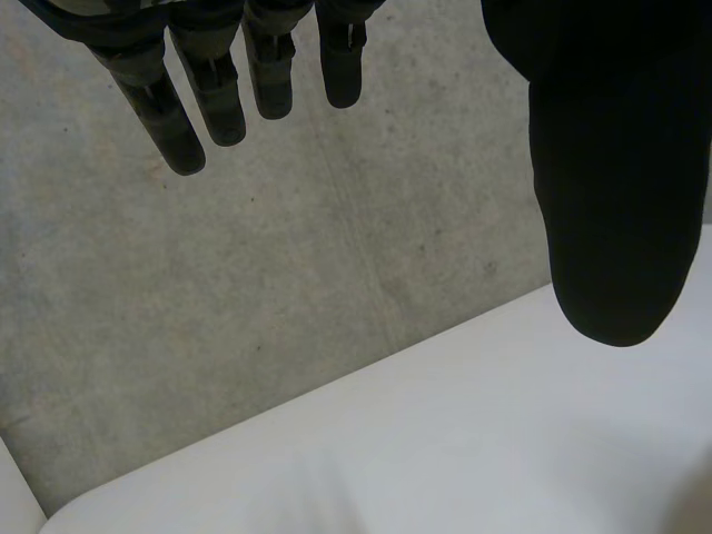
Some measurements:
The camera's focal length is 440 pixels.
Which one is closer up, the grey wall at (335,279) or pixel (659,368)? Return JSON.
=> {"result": "pixel (659,368)"}
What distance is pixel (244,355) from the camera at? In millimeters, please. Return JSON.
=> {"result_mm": 674}
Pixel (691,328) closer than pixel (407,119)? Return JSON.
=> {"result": true}
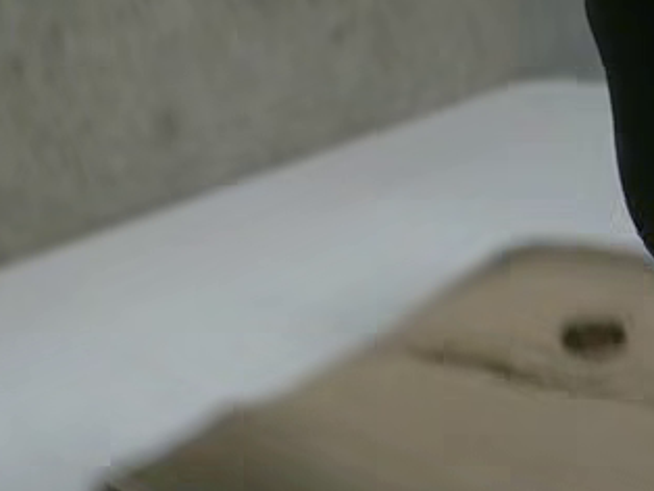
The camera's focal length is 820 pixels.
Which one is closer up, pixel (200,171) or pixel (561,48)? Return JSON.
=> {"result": "pixel (200,171)"}
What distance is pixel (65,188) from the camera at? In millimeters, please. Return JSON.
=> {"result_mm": 668}
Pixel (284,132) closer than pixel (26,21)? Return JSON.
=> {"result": false}
